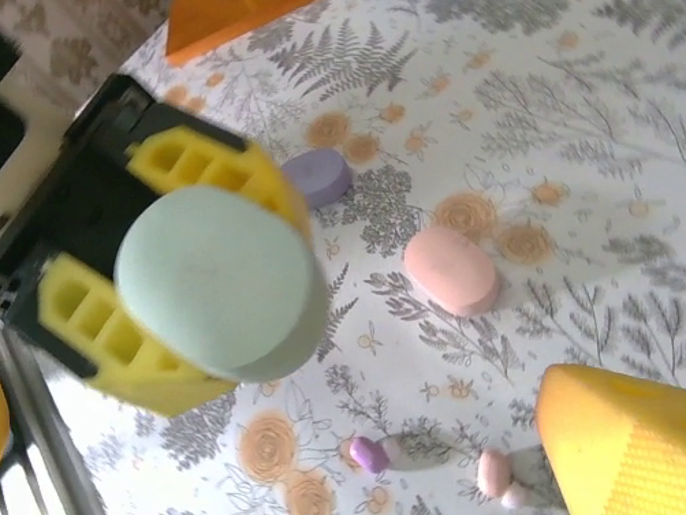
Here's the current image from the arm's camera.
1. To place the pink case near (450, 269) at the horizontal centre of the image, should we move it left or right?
left
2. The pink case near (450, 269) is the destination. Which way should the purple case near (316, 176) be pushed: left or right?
right
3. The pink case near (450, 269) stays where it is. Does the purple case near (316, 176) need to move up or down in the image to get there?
down
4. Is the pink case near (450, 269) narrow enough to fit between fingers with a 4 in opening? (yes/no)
yes
